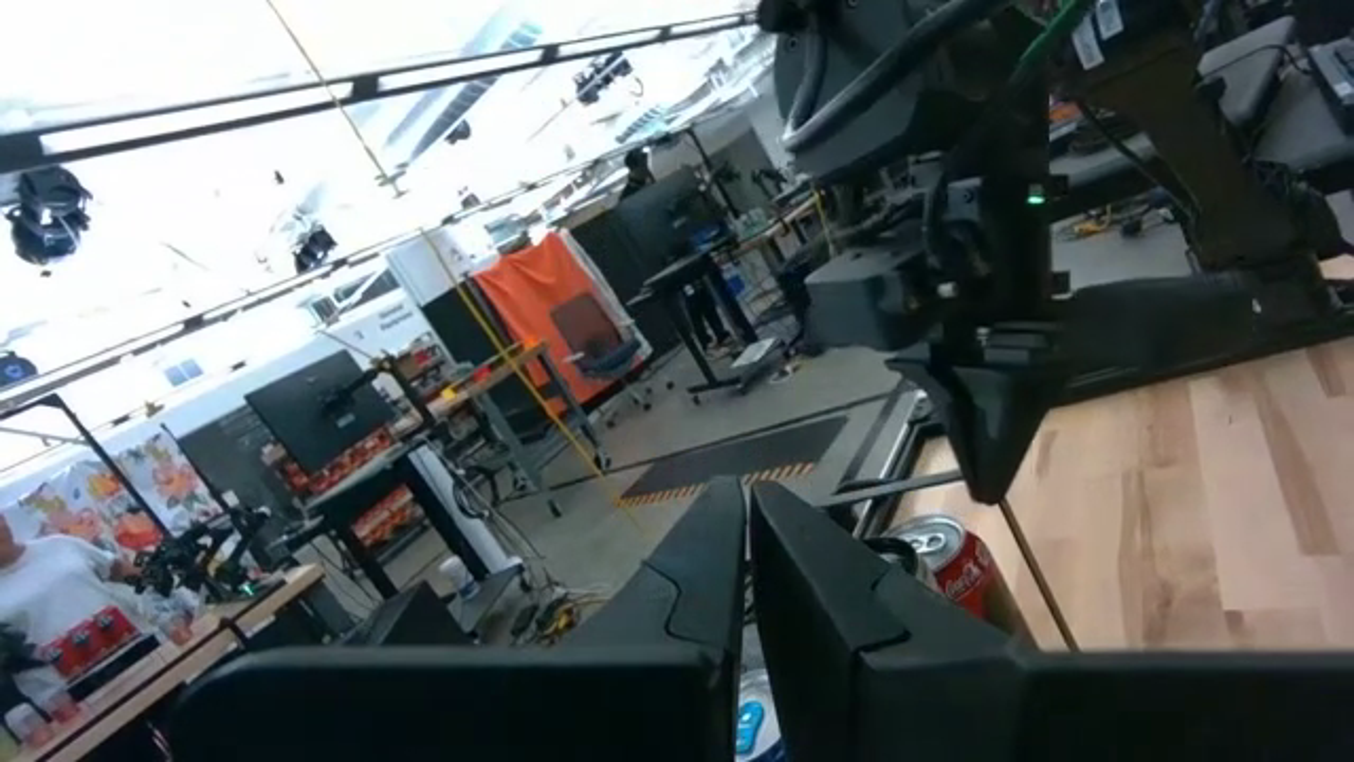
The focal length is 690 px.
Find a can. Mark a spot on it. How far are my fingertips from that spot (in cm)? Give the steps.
Where the fingertips would meet: pixel (746, 507), depth ≈ 11.0 cm
Can: pixel (953, 549), depth ≈ 33.9 cm
Ahead = object depth - fingertip depth = 33.9 - 11.0 = 22.9 cm
Right of the fingertips ≈ 12.4 cm
Down from the fingertips ≈ 6.1 cm
Straight-line distance = √(ahead² + right² + down²) = √(22.9² + 12.4² + 6.1²) = 26.7 cm
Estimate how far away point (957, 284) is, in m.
0.272
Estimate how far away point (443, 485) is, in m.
3.493
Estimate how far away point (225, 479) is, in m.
3.528
